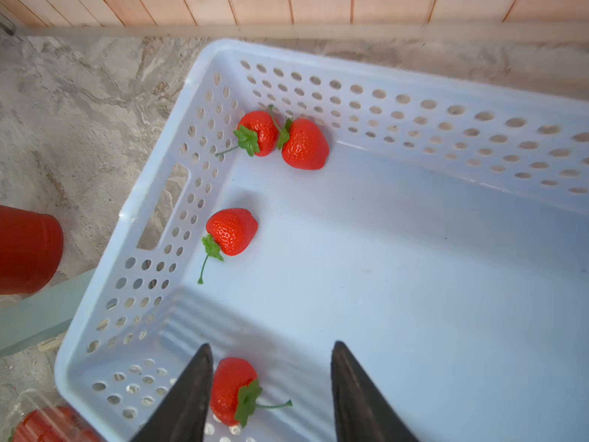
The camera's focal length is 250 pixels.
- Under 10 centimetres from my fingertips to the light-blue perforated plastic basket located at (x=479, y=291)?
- no
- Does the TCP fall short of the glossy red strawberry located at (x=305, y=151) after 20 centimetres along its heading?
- no
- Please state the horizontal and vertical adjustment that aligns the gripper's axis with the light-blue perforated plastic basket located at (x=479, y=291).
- Move 14.8 centimetres to the right and 4.0 centimetres down.
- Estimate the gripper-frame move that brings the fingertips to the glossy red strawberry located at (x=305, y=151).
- The hand-frame displacement from the fingertips to the glossy red strawberry located at (x=305, y=151) is 2.4 centimetres to the right, 3.8 centimetres up and 15.1 centimetres forward.
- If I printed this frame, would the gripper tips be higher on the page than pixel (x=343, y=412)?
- Yes.
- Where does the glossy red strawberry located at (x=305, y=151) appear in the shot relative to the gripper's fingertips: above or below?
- The glossy red strawberry located at (x=305, y=151) appears above the gripper's fingertips in the shot.
